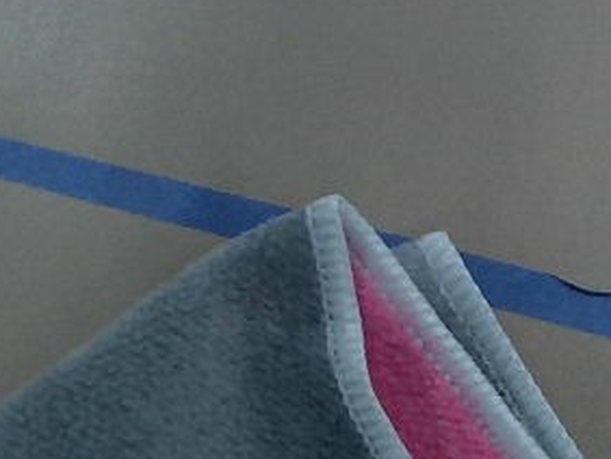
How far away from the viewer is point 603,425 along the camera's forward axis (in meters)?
0.19

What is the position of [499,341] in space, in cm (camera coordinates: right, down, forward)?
(3.8, 2.2, 19.3)

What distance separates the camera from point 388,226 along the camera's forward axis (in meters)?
0.22

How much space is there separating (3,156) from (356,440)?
11.6 centimetres

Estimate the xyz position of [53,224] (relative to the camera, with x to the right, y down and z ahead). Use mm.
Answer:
(-57, -1, 236)

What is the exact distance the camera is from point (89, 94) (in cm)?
24.9

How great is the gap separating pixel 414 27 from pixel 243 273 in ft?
0.24

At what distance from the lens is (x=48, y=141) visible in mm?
246

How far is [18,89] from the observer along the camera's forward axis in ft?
0.83

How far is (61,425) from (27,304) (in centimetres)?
3.7

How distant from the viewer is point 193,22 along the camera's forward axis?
0.25 meters

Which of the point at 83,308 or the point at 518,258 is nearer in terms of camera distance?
the point at 518,258

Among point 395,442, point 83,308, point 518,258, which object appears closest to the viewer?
point 395,442

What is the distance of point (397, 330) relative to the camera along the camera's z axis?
192 mm

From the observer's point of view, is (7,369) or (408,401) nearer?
(408,401)

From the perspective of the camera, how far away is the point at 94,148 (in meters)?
0.24

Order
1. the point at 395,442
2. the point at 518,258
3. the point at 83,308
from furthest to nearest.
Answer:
the point at 83,308
the point at 518,258
the point at 395,442

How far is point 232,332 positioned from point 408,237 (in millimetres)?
43

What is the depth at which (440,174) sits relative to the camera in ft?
0.71

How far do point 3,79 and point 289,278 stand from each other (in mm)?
102

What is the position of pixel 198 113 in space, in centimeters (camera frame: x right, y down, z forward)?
(-2.5, -2.7, 23.9)
